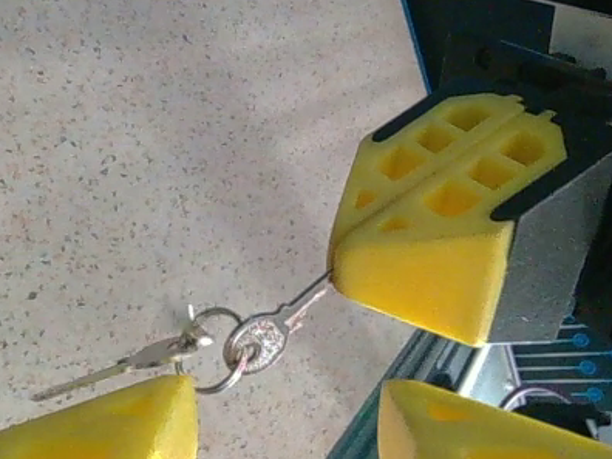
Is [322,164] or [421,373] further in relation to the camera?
[421,373]

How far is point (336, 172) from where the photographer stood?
1.592 ft

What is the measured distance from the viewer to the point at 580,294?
0.580 feet

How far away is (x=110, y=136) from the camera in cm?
29.7

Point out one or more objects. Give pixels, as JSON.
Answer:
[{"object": "key", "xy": [294, 306]}]

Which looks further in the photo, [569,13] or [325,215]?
[325,215]

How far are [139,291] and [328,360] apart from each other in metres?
0.178

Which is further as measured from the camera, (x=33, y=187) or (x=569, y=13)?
(x=33, y=187)

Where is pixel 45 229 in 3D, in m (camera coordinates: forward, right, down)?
(0.260, -0.115, 0.000)

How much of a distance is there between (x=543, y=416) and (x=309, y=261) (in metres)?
0.205

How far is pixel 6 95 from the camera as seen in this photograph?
0.825 feet

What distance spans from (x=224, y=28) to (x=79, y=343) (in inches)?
8.89

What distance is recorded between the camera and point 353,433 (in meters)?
0.449

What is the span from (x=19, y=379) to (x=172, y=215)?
11.6 centimetres

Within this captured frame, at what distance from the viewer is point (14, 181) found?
0.250 meters

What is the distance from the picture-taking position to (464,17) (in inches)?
27.03

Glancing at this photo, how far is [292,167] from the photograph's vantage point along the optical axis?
433 millimetres

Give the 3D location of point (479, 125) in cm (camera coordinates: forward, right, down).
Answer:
(15.2, 4.4, -2.6)
